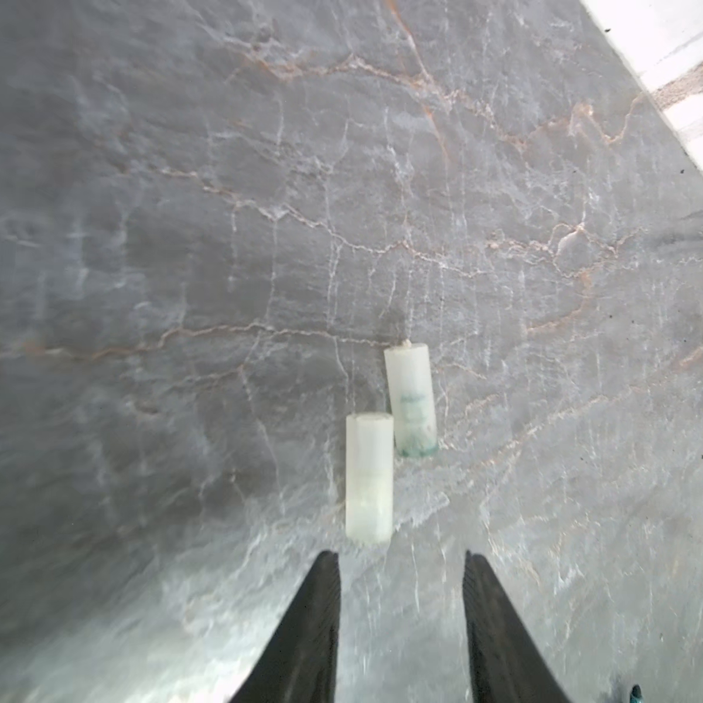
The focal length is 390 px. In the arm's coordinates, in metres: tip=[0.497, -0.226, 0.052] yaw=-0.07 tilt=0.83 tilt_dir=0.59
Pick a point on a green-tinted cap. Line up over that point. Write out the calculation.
Green-tinted cap: pixel (409, 399)
Spot straight below the gripper: (319, 521)
Offset right in the picture ≈ 0.028 m
Offset up in the picture ≈ 0.035 m
Picture right, in the arm's axes = (cos(yaw), sin(yaw)) = (cos(-0.07), sin(-0.07)) = (0.998, -0.070)
Picture up, in the arm's axes = (-sin(yaw), cos(yaw)) = (0.070, 0.998)
Move = offset right × picture right + offset up × picture up = 0.028 × (0.998, -0.070) + 0.035 × (0.070, 0.998) = (0.030, 0.033) m
Goal = tip + move = (0.497, -0.226) + (0.030, 0.033) = (0.527, -0.193) m
Distance to move = √(0.030² + 0.033²) = 0.045 m
Lined up before the move (within 0.02 m)? 0.045 ≥ 0.02, so no
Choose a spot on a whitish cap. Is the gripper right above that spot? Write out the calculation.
Whitish cap: pixel (369, 478)
Spot straight below the gripper: (319, 521)
Offset right in the picture ≈ 0.010 m
Offset up in the picture ≈ 0.014 m
Picture right, in the arm's axes = (cos(yaw), sin(yaw)) = (cos(-0.07), sin(-0.07)) = (0.998, -0.070)
Picture up, in the arm's axes = (-sin(yaw), cos(yaw)) = (0.070, 0.998)
Move = offset right × picture right + offset up × picture up = 0.010 × (0.998, -0.070) + 0.014 × (0.070, 0.998) = (0.011, 0.013) m
Goal = tip + move = (0.497, -0.226) + (0.011, 0.013) = (0.508, -0.213) m
Distance to move = √(0.011² + 0.013²) = 0.017 m
Lined up (within 0.02 m)? 0.017 < 0.02, so yes
